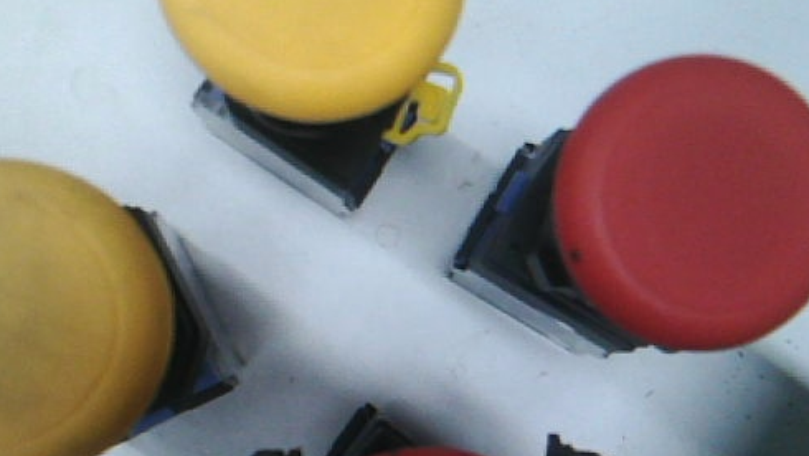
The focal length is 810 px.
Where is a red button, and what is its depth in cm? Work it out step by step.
Pixel: (699, 187)
Edges: (699, 57), (699, 347)
Size in pixels = 347 - 57 = 290 px
Physical size ~ 3.7 cm
Depth = focal length * physical size / size in pixels = 810 * 3.7 / 290 = 10.3 cm
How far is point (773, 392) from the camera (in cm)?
18.4
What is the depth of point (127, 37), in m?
0.169
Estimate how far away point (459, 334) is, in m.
0.176
